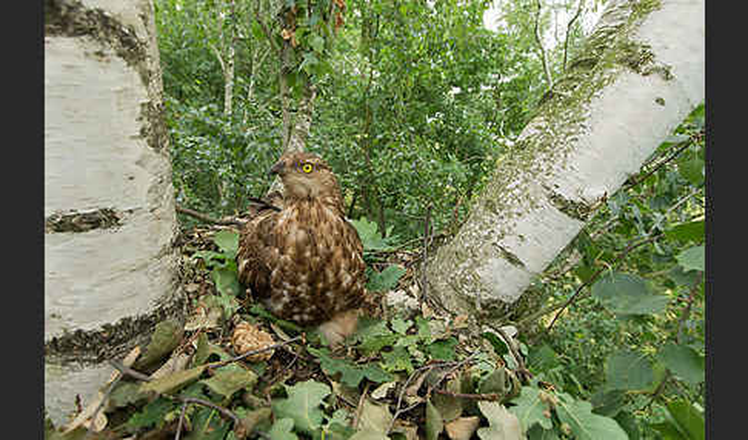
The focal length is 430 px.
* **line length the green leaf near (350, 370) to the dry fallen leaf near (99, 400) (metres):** 0.257
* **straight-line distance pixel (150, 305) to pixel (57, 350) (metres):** 0.087
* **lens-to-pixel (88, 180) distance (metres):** 0.396
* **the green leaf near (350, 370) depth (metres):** 0.518
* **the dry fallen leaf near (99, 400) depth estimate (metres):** 0.401
